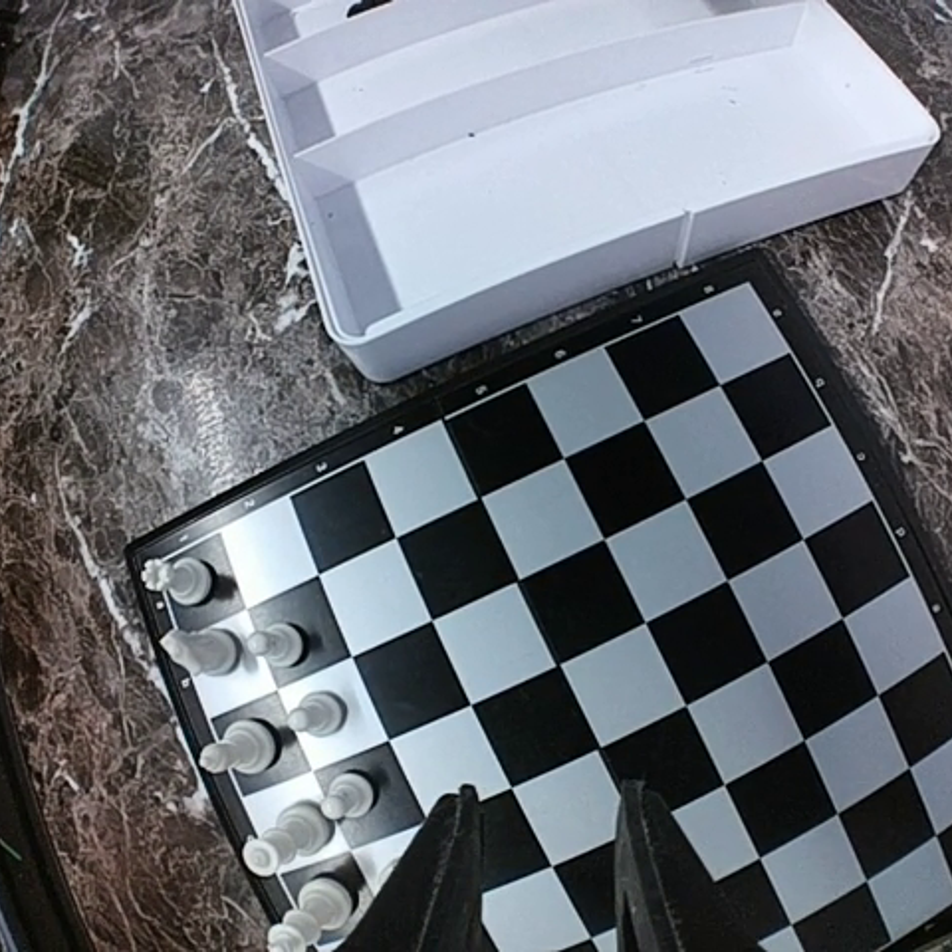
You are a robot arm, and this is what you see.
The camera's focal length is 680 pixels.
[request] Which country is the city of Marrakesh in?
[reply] Morocco
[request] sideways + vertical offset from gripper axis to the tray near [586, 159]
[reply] right by 16 millimetres, up by 94 millimetres
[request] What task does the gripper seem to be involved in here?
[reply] It seems to be setting up or putting away chess pieces.
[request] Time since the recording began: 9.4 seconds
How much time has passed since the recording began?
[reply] 9.4 seconds
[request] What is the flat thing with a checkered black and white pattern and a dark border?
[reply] It is a chessboard.
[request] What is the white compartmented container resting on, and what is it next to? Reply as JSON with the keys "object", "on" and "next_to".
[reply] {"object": "white compartmented container", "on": "marble-patterned surface", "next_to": "chessboard"}
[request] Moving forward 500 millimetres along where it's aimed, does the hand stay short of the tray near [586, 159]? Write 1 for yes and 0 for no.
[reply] 0
